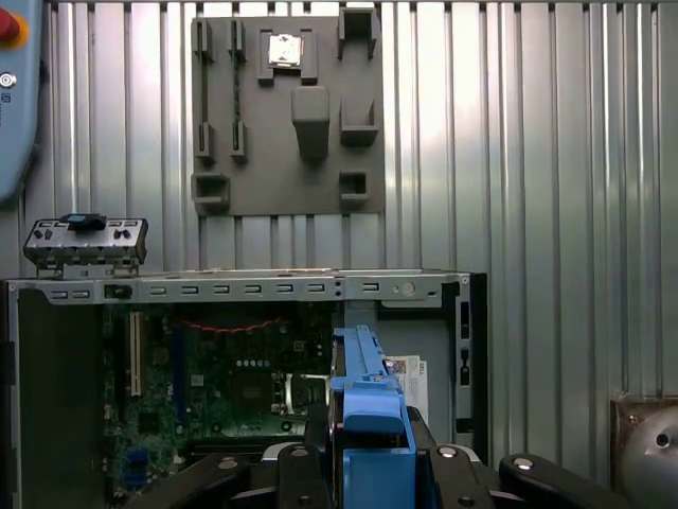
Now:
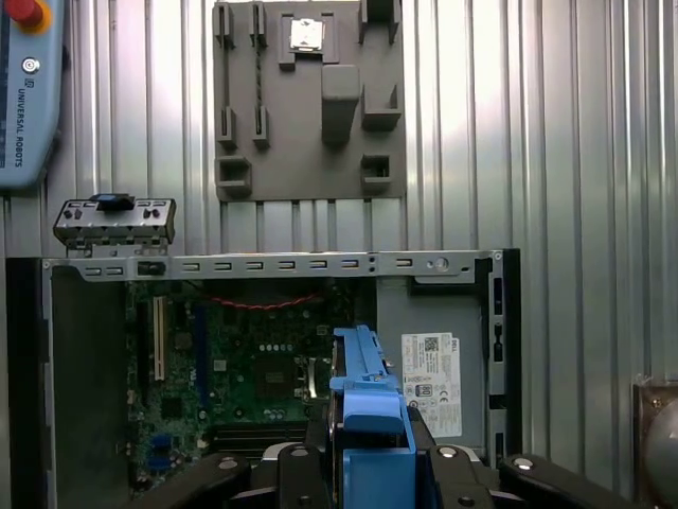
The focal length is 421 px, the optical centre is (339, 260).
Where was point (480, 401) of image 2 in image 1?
[447, 424]
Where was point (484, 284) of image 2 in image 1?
[451, 308]
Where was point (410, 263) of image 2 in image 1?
[377, 287]
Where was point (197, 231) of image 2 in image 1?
[176, 244]
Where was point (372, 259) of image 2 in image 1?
[338, 283]
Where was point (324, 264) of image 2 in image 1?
[291, 288]
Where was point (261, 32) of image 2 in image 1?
[238, 47]
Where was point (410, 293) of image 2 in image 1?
[377, 316]
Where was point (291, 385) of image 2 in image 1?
[268, 400]
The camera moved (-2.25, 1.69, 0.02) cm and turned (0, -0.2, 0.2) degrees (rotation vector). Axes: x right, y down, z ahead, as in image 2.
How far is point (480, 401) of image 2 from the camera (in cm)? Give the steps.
Match in image 1: (447, 424)
Lens distortion: small
Corrected for the turn = (447, 424) rotated by (0, 0.2, -0.2) degrees = (449, 424)
Disparity in x = 449 - 480 = -31 px
Pixels from centre = 449 - 339 = 110 px
Depth = (focal length * move right - pixels from centre * move ahead) / disparity = (421 * (-2.25) - 110 * 0.02) / (-31) = (-947.25 - 2.2) / (-31) = -949.45 / (-31) = 30.6 cm
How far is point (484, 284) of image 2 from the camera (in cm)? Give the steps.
Match in image 1: (451, 308)
Lens distortion: small
Corrected for the turn = (451, 308) rotated by (0, 0.2, -0.2) degrees = (453, 308)
Disparity in x = 453 - 484 = -31 px
Pixels from centre = 453 - 339 = 114 px
Depth = (focal length * move right - pixels from centre * move ahead) / disparity = (421 * (-2.25) - 114 * 0.02) / (-31) = (-947.25 - 2.28) / (-31) = -949.53 / (-31) = 30.6 cm
